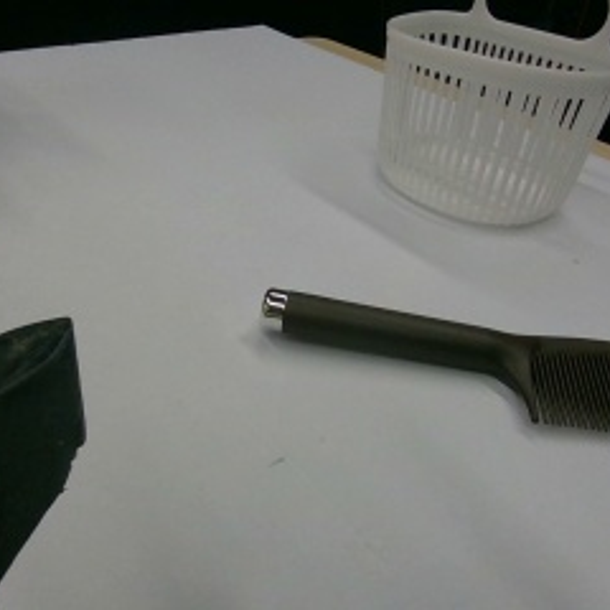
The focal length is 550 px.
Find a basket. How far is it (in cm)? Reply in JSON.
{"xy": [501, 90], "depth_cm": 28.0}
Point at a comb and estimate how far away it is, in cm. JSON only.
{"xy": [562, 372], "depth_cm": 22.2}
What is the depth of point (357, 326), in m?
0.230
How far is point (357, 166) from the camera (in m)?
0.391
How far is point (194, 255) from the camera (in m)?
0.292
